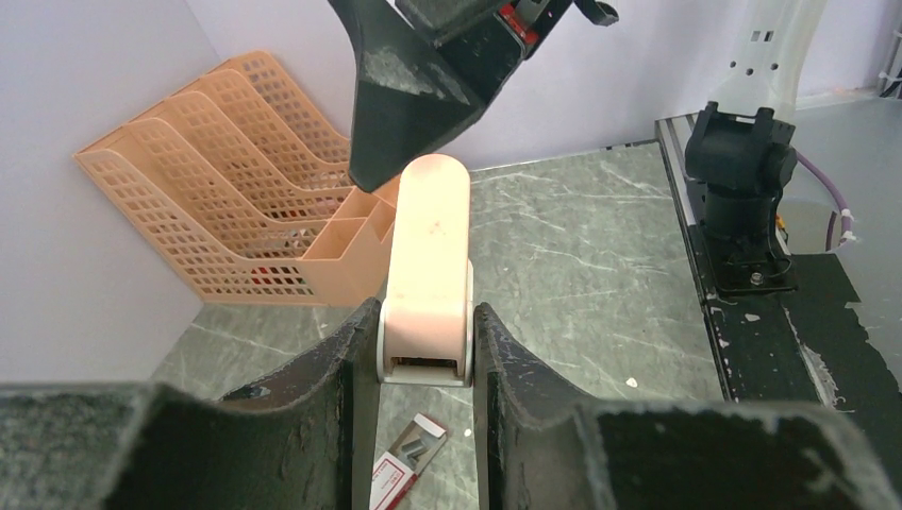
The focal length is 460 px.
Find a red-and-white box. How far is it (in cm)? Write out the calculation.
Position in the image: (402, 462)
Opposite edges: (386, 451), (417, 476)
Span in the image = √((417 − 386)² + (476 − 451)²) = 40 px
Physical span ≈ 3.8 cm
Depth = focal length × physical span ÷ span in the image = 460 × 3.8 ÷ 40 = 43.7 cm
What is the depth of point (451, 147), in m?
0.840
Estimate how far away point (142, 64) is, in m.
0.678
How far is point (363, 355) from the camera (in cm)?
10.5
